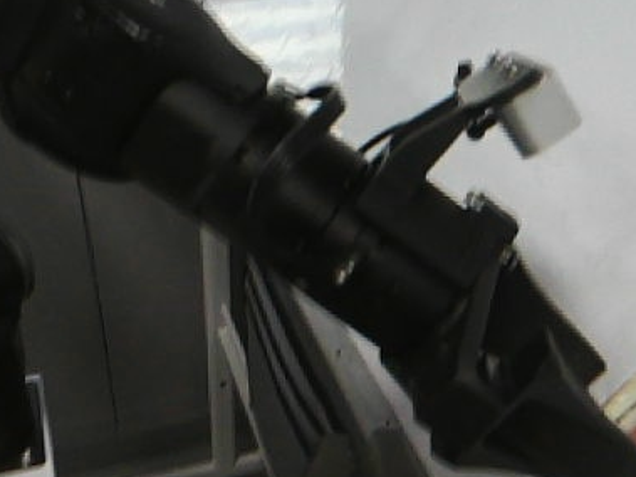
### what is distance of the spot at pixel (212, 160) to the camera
roughly 271 millimetres

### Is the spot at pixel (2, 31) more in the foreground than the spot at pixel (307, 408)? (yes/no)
yes

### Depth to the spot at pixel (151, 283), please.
roughly 1208 millimetres

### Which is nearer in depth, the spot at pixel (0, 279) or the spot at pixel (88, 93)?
the spot at pixel (88, 93)

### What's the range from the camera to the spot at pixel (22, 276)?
roughly 488 millimetres

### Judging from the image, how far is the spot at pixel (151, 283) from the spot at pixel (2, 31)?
roughly 952 millimetres

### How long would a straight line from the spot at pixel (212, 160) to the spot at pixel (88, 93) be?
roughly 45 millimetres

